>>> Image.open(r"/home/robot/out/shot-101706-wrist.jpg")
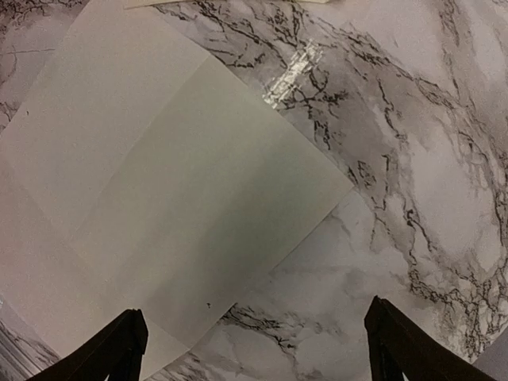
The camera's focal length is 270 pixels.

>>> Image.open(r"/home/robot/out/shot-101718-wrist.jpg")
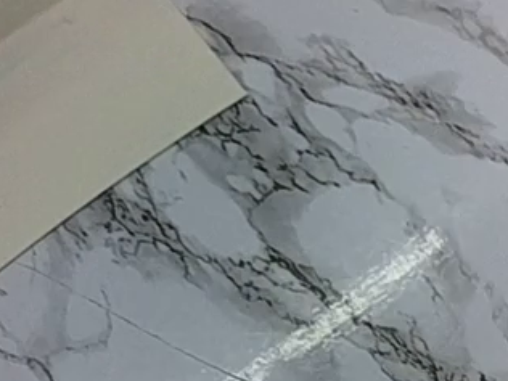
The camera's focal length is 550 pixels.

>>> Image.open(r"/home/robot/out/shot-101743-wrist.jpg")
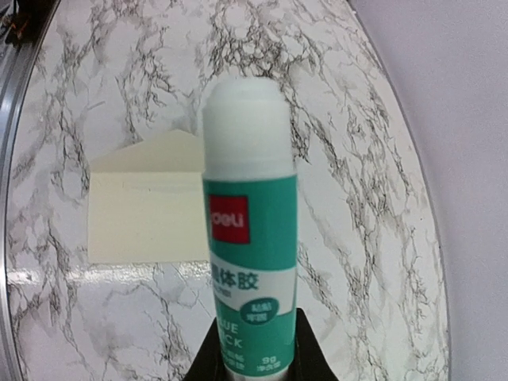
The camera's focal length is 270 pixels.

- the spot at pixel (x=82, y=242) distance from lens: 276 millimeters
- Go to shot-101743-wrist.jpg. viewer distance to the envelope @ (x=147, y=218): 307 millimeters
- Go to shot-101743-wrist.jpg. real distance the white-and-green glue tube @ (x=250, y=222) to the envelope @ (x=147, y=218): 285 millimeters
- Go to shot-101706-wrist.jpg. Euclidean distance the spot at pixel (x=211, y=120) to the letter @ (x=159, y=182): 41 millimeters
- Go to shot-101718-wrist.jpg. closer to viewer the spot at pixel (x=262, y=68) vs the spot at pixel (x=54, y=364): The spot at pixel (x=54, y=364)
